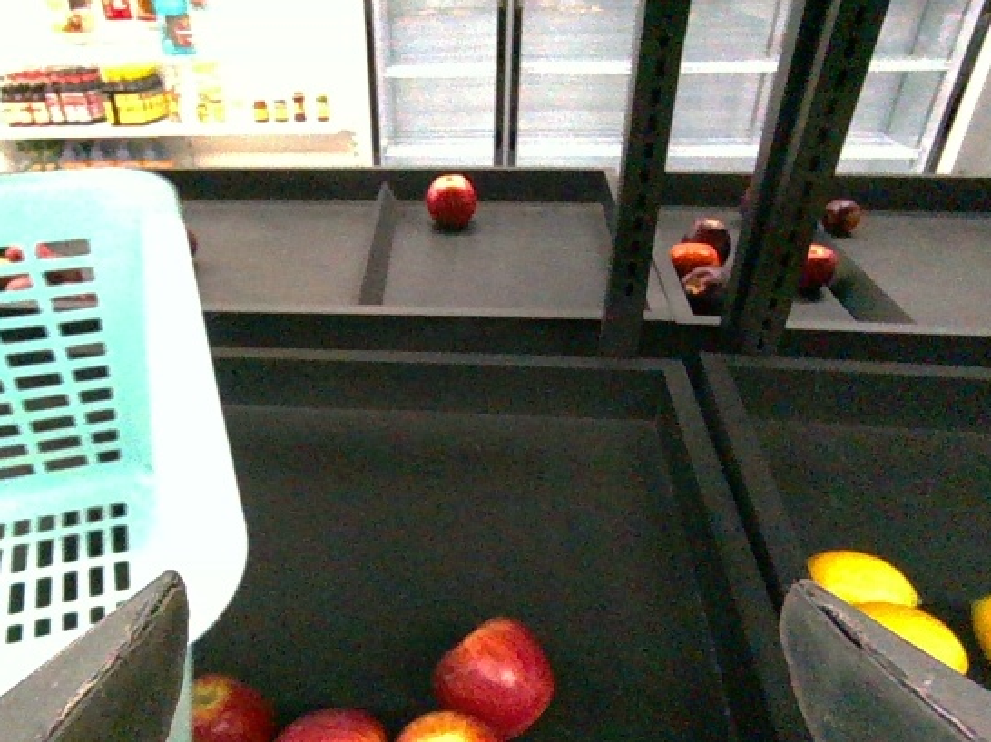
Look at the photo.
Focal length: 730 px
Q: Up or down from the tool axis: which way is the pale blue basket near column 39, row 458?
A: It's down in the gripper's frame.
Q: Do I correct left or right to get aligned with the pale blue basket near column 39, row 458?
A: The answer is left.
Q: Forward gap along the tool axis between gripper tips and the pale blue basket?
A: Approximately 29.2 cm.
